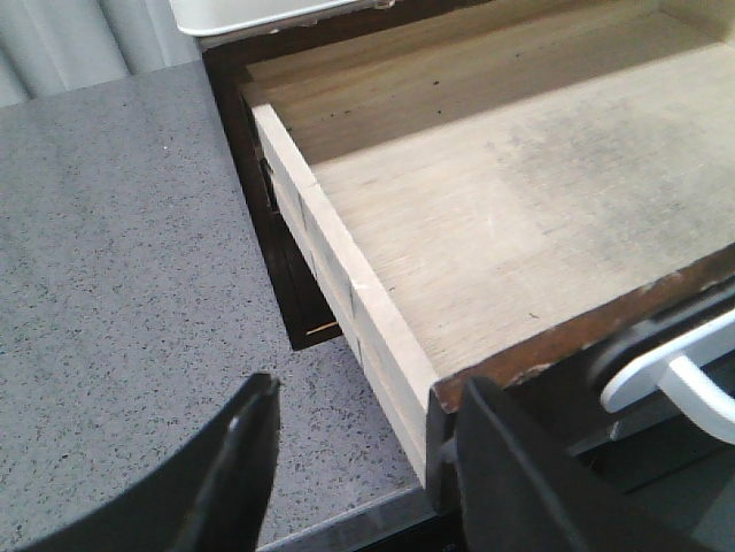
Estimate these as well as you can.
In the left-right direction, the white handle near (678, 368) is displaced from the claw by 3.7 inches to the right.
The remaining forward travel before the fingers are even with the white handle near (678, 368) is 1.9 inches.
